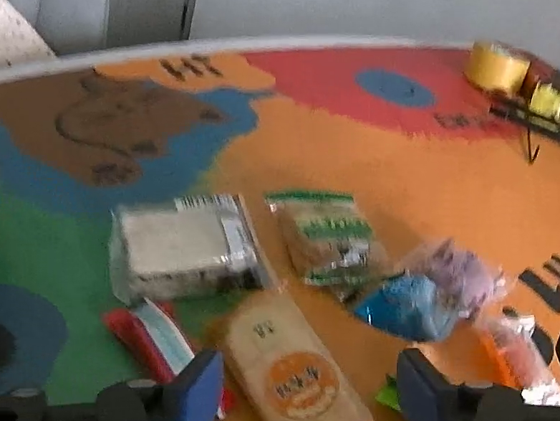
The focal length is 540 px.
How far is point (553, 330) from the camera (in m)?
0.32
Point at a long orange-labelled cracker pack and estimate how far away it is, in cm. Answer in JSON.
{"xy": [299, 384], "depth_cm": 20.9}
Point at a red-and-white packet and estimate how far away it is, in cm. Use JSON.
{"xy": [152, 337], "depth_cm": 21.9}
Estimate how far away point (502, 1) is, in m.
0.99
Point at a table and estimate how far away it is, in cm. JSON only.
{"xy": [460, 199], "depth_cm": 40.7}
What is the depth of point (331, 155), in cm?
40.9
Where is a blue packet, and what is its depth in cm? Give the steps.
Location: (407, 307)
Edge pixels: (393, 336), (422, 277)
Apparent size = √((422 − 393)² + (336 − 277)²) = 66 px
Real size ≈ 3.4 cm
Depth = focal length × real size ÷ apparent size = 540 × 3.4 ÷ 66 = 27.8 cm
